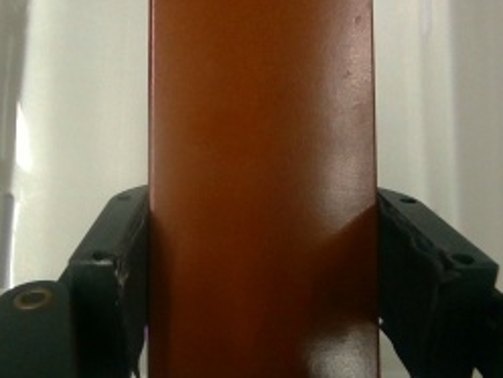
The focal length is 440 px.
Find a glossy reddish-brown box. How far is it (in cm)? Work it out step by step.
Pixel: (262, 311)
Endpoints: (151, 182), (374, 182)
Apparent span = 374 - 151 = 223 px
Real span ≈ 4.5 cm
Depth = focal length · real span / apparent span = 440 · 4.5 / 223 = 8.9 cm
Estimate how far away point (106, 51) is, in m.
0.181
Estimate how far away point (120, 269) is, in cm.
7.1
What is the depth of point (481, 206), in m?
0.174
